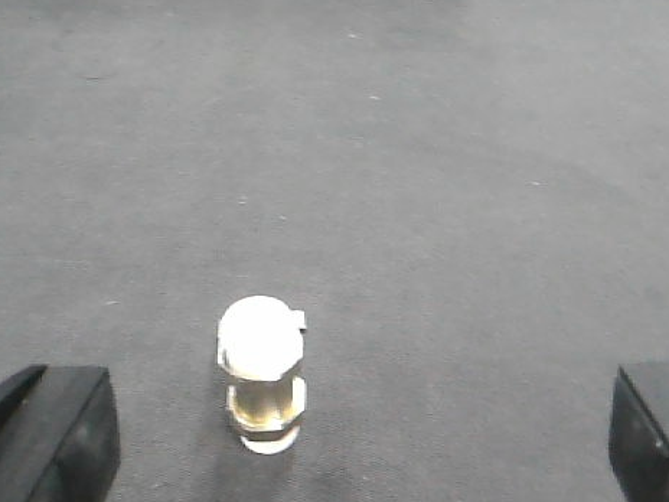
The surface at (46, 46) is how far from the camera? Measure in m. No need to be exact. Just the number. 0.68
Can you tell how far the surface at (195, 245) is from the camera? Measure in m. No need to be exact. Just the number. 0.50
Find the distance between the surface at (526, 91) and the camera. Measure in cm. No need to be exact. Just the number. 67
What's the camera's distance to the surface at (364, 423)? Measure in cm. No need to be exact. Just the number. 41
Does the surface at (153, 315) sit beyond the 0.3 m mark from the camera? yep
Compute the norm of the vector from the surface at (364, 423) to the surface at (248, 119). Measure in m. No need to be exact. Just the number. 0.31
